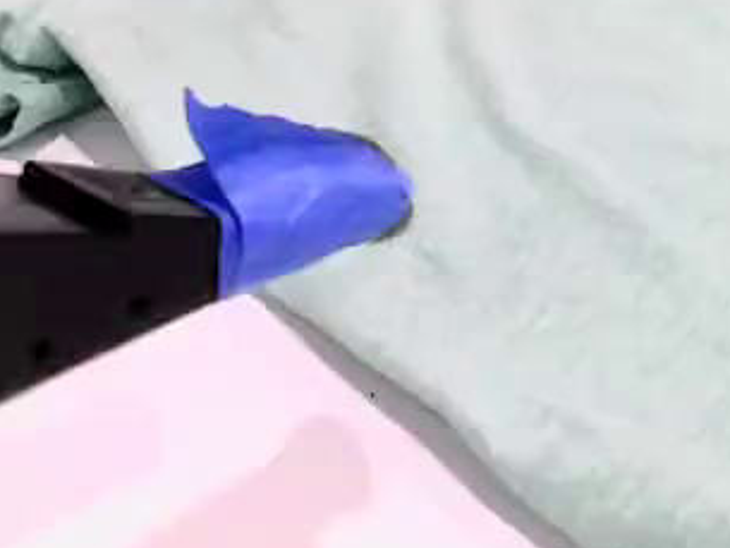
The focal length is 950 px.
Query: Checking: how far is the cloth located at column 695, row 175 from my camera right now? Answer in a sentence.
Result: It's roughly 27.7 centimeters from the lens.
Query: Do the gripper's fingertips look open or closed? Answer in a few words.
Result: They look closed.
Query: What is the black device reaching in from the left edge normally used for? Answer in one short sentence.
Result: It is used for gripping and picking up objects.
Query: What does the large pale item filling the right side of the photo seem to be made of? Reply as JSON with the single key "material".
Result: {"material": "fabric"}
